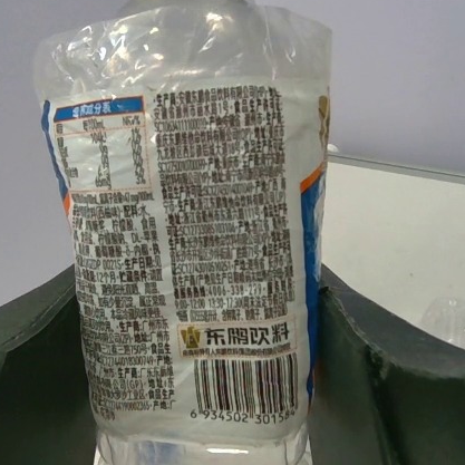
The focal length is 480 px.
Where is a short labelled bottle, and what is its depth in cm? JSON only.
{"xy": [182, 88], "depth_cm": 8.4}
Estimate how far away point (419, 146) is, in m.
0.89
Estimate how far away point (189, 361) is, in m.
0.09
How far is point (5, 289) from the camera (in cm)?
68.7
